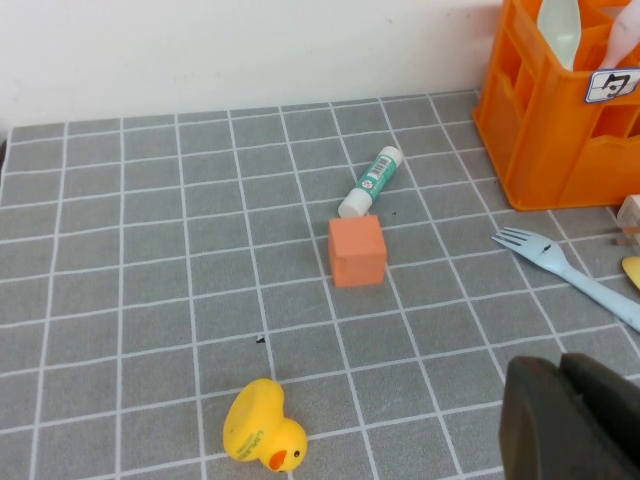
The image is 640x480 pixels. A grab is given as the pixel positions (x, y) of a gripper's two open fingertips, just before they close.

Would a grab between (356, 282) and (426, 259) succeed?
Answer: No

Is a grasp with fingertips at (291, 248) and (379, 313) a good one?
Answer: No

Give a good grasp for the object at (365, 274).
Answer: [[316, 263], [393, 257]]

